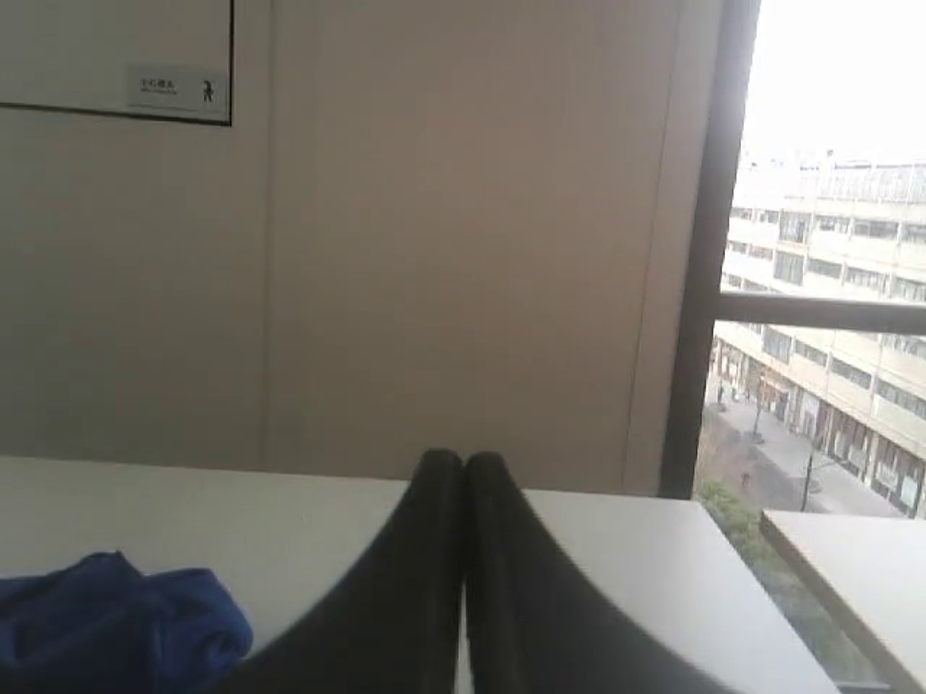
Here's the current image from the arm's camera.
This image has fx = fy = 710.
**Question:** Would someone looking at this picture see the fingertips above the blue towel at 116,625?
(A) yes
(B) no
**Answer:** (A)

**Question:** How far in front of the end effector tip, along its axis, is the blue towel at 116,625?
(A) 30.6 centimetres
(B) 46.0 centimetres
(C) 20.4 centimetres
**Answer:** (C)

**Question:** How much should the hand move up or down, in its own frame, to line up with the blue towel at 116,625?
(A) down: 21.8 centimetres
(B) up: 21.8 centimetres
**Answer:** (A)

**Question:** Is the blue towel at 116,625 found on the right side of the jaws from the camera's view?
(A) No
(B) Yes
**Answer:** (A)

